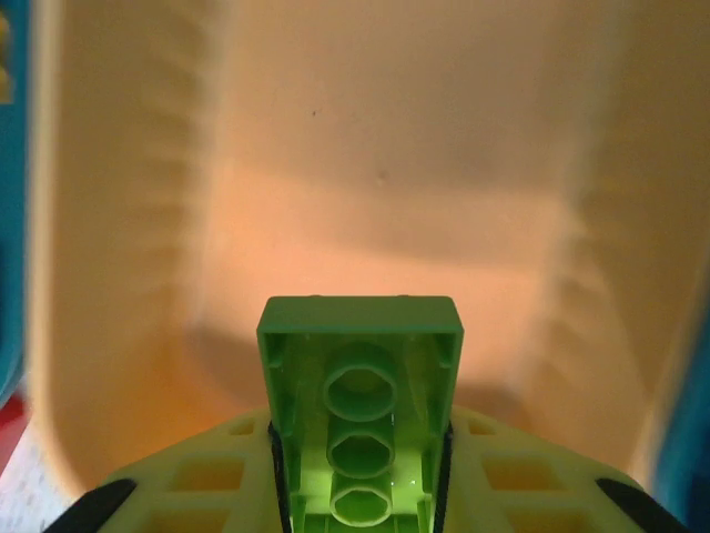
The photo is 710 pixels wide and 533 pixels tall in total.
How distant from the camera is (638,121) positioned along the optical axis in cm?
12.7

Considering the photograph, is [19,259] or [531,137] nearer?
[19,259]

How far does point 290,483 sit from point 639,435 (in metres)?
0.083

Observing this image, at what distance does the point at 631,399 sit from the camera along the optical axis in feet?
0.350

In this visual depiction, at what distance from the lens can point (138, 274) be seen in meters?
0.146

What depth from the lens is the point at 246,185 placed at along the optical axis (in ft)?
0.536

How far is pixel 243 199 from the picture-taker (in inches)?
6.47

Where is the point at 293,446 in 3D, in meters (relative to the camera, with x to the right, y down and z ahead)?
(-0.012, 0.032, 0.080)

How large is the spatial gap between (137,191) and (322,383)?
0.328ft

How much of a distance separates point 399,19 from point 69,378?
0.507ft

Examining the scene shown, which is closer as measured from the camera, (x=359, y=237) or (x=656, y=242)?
(x=656, y=242)

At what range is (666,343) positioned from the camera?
3.91 inches

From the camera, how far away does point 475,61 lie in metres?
0.148

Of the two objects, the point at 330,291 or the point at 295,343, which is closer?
the point at 295,343

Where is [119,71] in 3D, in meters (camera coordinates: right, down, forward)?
(-0.066, -0.056, 0.120)

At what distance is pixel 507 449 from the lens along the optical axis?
7.1 centimetres

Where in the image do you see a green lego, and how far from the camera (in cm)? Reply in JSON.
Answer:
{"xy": [361, 383], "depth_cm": 7.6}

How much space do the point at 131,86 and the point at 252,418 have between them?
103mm
